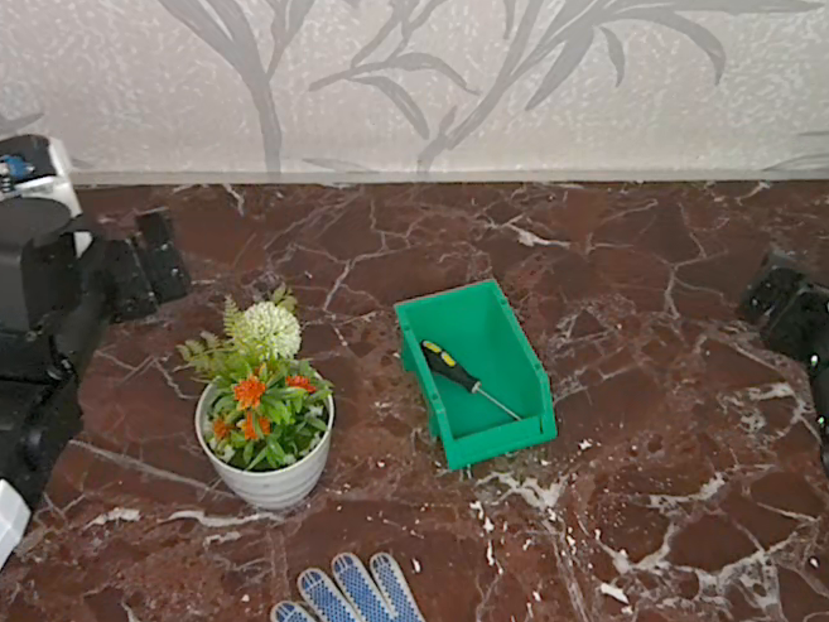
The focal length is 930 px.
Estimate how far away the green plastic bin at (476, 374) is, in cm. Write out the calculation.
Actual size: about 20.0 cm
Endpoints: (436, 292), (517, 455)
Apparent size = sqrt((517 - 436)^2 + (455 - 292)^2) = 182 px
Distance = focal length * actual size / apparent size = 930 * 20.0 / 182 = 102.2 cm
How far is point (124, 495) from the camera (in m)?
0.96
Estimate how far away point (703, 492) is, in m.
0.96
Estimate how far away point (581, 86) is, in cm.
117.7
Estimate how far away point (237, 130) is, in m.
1.22
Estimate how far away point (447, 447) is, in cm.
93.5
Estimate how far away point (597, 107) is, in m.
1.21
